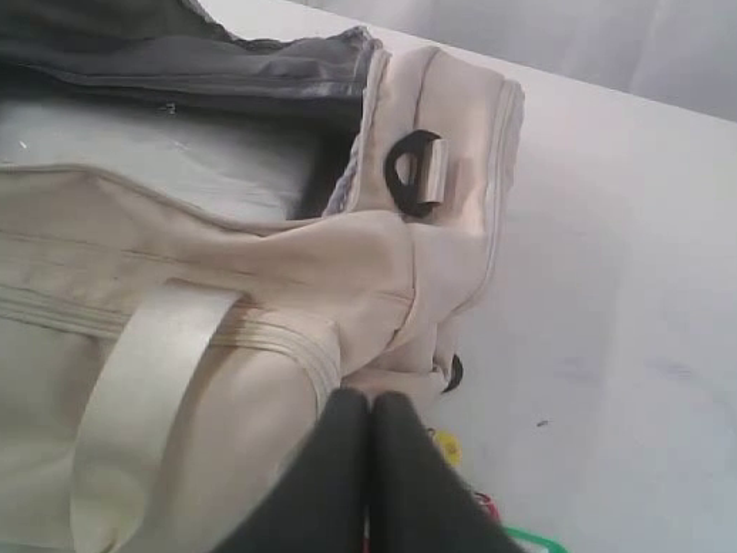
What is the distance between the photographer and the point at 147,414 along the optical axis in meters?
0.243

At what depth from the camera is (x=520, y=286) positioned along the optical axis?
1.636 feet

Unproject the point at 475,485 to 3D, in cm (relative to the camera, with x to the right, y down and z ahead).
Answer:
(5.9, 11.4, 38.7)

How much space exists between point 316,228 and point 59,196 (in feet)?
0.341

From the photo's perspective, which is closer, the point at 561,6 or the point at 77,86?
the point at 77,86

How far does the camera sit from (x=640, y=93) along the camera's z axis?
76.0 cm

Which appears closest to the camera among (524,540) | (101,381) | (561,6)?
(101,381)

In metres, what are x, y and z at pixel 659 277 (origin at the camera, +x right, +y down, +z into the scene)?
(0.213, 0.001, 0.515)

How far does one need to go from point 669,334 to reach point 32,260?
391mm

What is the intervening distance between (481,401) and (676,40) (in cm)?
49.1

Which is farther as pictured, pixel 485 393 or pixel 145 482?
pixel 485 393

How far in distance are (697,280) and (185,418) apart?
1.311 ft

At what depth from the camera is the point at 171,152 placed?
0.441m

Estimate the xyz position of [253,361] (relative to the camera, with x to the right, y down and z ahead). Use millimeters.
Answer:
(-46, 34, 284)

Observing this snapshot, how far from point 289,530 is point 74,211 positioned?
24.4cm

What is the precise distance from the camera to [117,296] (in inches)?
11.03

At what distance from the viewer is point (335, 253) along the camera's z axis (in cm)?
30.2

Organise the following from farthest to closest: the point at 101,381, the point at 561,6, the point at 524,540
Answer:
the point at 561,6, the point at 524,540, the point at 101,381

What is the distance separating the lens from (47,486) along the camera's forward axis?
280 millimetres

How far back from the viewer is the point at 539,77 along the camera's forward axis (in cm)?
72.0

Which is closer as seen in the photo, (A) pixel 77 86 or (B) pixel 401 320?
(B) pixel 401 320

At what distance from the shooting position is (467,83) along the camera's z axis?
15.08 inches

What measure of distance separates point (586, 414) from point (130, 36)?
0.392 m
